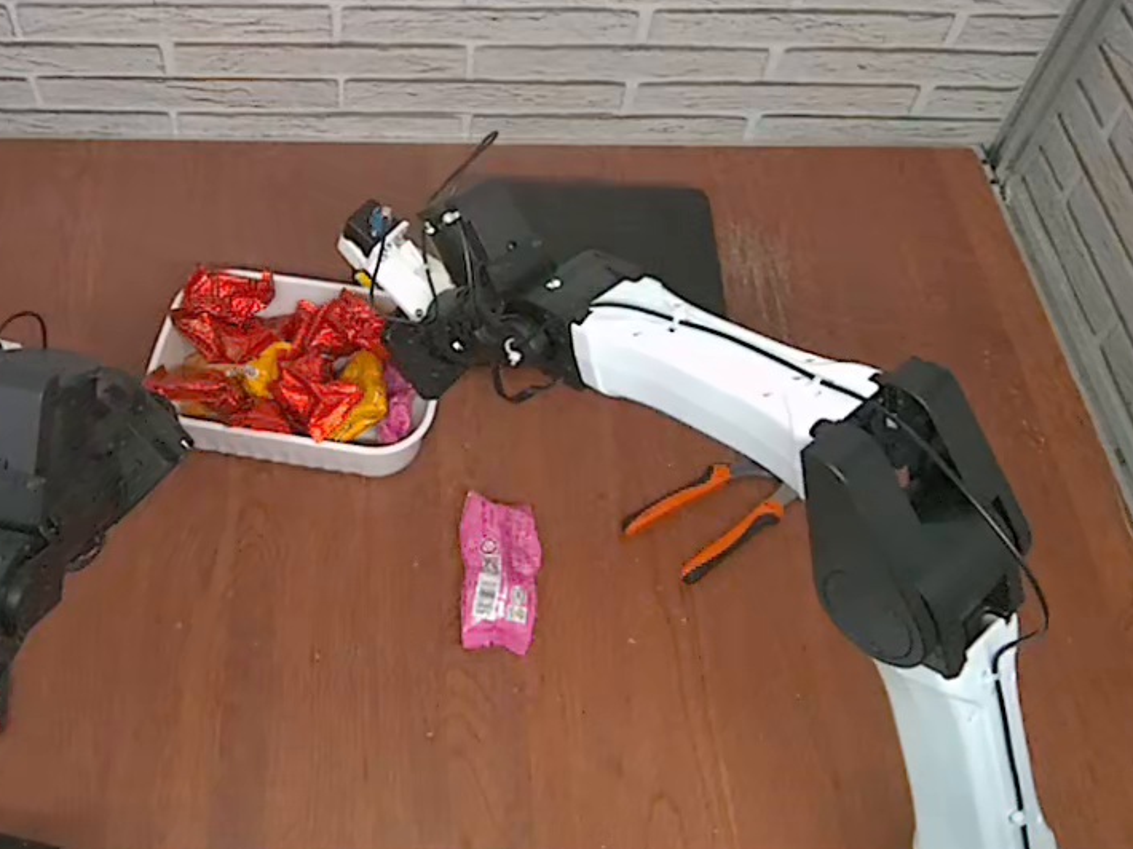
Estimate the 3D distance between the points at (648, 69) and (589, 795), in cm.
69.8
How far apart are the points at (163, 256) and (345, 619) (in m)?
0.412
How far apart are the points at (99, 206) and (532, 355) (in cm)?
62.3
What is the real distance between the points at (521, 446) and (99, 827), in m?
0.440
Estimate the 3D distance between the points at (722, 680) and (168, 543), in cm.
45.1
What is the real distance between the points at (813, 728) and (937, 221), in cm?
56.6
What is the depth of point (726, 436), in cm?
62.8
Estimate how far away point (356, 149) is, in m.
1.242
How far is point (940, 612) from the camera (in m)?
0.548
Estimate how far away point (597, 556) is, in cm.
94.5
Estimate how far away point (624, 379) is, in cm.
67.8
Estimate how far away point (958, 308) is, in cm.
110.8
